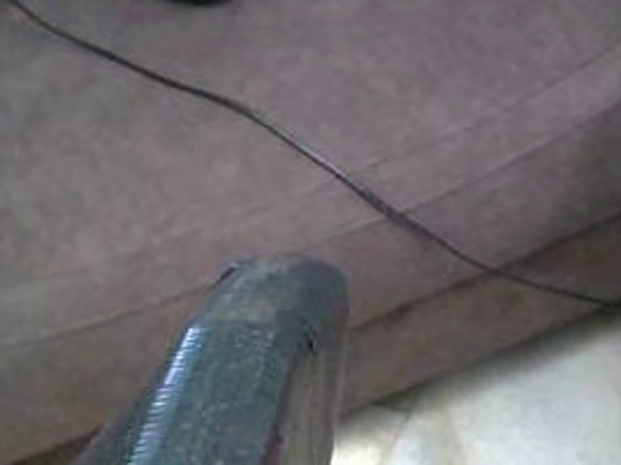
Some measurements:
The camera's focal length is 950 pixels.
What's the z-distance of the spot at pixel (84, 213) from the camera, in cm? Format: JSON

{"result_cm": 72.4}

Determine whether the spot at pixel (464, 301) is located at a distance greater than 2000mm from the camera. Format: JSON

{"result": false}

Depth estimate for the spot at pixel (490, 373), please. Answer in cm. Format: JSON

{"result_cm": 101.5}

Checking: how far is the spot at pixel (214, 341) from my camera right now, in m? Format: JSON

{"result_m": 0.077}

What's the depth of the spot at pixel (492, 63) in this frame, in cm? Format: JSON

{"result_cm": 74.7}

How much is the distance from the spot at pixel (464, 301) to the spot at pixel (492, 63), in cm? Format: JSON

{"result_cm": 22.9}

